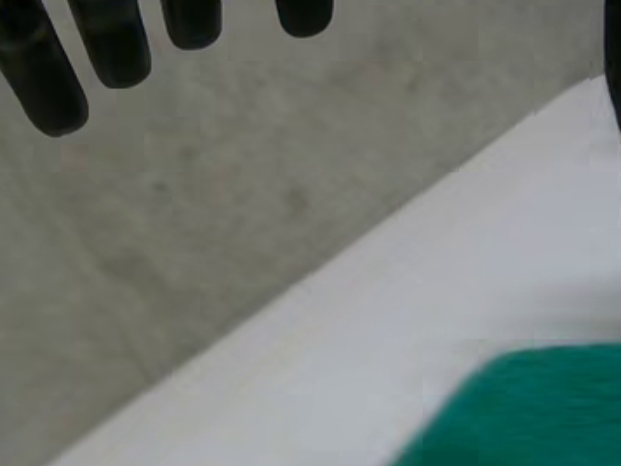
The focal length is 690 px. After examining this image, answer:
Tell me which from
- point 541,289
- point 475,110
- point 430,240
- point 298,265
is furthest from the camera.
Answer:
point 475,110

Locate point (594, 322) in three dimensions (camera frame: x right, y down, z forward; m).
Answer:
(0.140, 0.045, 0.335)

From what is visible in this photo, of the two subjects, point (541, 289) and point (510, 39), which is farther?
point (510, 39)

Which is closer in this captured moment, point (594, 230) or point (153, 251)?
point (594, 230)

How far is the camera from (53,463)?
57.2 centimetres

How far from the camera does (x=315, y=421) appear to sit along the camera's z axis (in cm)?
38.9

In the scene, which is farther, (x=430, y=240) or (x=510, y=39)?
(x=510, y=39)

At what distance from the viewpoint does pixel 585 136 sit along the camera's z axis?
648 mm

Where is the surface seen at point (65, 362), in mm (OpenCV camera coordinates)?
(-215, 114, 595)

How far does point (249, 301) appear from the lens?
681 millimetres

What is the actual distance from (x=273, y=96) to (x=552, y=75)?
40.8 cm

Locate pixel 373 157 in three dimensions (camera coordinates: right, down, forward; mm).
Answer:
(69, -83, 759)

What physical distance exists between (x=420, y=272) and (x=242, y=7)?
0.340 meters

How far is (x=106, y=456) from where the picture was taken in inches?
20.36

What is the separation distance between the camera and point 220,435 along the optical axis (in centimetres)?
44.2

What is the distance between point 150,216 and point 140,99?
0.108 meters

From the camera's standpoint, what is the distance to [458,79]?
823 mm

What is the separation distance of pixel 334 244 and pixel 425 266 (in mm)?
201

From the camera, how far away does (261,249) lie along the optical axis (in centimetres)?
69.0

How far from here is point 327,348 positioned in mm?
483

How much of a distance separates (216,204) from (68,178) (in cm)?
13.9

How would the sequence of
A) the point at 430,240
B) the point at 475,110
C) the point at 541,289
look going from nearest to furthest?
the point at 541,289 → the point at 430,240 → the point at 475,110

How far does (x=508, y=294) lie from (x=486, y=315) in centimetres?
2.2
